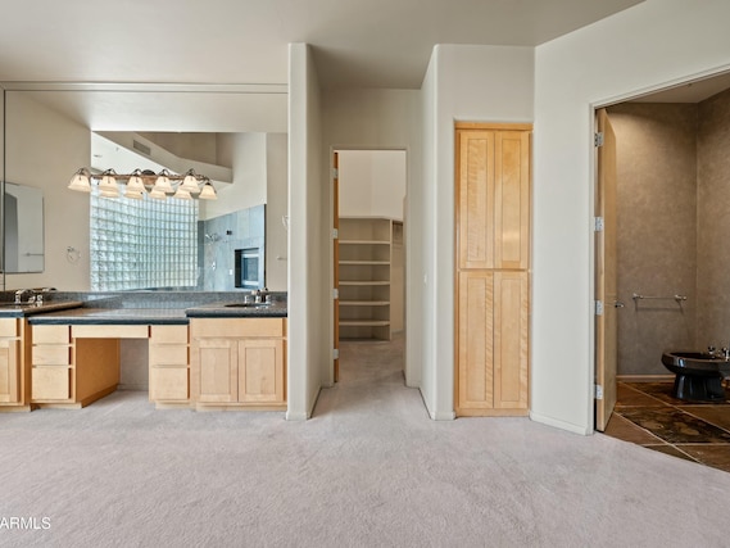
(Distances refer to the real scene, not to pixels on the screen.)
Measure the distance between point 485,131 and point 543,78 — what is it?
573 millimetres

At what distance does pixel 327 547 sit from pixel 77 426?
2.32 metres

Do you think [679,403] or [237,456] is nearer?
[237,456]

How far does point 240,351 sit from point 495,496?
2.06m

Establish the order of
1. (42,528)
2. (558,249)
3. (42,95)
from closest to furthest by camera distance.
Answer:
(42,528), (558,249), (42,95)

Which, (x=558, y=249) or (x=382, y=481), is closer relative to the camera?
(x=382, y=481)

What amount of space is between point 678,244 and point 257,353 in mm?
4261

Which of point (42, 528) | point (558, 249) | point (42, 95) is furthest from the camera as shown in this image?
point (42, 95)

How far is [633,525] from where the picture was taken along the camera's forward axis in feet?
6.10

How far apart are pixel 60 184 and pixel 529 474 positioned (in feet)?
14.7

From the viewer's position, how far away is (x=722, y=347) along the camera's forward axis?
3836 mm

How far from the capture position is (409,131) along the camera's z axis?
3970 mm

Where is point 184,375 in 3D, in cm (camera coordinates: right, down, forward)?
(-145, 81, 328)

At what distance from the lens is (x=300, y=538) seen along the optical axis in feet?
5.80

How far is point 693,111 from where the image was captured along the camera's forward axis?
4142 millimetres

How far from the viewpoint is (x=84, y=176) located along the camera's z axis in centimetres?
377

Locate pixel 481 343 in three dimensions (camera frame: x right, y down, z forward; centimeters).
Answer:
(92, 55, 319)

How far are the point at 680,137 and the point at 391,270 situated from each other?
13.1 feet

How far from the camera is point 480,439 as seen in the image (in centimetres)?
277

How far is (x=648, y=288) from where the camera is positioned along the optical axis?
4.17 metres

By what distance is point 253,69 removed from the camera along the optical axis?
11.7 ft

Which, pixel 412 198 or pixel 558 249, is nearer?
pixel 558 249

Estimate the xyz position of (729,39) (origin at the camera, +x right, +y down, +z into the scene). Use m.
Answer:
(2.07, -1.34, 2.29)
